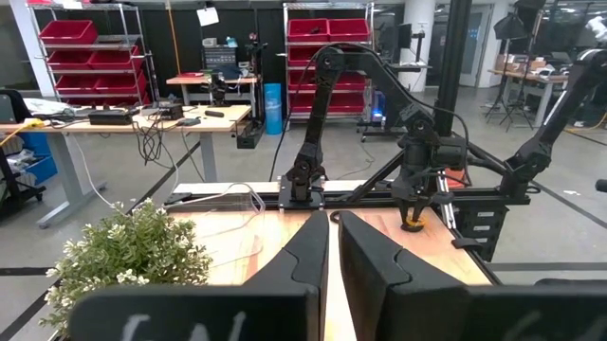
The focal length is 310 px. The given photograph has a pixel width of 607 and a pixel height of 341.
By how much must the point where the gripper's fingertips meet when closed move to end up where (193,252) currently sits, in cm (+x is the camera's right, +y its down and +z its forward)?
(-17.6, 9.8, 34.5)

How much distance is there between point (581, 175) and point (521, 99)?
1.858 m

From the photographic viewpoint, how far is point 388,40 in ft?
13.364

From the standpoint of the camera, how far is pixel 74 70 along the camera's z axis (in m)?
4.290

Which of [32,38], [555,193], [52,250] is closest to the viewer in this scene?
[52,250]

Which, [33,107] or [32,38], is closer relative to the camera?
[33,107]

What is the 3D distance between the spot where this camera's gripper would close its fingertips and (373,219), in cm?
71.7

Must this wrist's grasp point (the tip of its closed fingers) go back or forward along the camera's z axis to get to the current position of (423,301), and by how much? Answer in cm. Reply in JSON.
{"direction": "back", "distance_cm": 6.3}

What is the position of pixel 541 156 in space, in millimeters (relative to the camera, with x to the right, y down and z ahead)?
(601, -43, 777)

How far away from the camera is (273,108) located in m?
4.296

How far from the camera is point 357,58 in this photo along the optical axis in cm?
66.7

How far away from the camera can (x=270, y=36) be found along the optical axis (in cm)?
451.4

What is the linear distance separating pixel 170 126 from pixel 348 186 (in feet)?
4.787

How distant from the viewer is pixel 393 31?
3.976 metres

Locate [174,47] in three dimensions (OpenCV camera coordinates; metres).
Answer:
(-1.920, -1.830, 4.437)

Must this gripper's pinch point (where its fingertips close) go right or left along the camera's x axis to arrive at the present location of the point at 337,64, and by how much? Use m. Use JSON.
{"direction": "right", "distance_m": 0.058}

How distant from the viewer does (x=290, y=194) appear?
34.25 inches

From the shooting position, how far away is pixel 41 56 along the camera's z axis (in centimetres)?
440.9

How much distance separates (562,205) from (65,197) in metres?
4.367

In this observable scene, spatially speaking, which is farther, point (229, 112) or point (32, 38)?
point (32, 38)

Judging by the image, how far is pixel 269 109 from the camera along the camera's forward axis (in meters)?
4.301

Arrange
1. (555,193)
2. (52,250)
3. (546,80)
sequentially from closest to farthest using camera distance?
(52,250) → (555,193) → (546,80)

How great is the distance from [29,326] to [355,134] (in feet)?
12.251

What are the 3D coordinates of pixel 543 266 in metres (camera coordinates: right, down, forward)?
(1.468, 0.575, 1.874)

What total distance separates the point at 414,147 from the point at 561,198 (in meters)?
2.817

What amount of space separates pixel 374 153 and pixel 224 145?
1875 millimetres

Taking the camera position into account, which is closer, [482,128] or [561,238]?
[561,238]
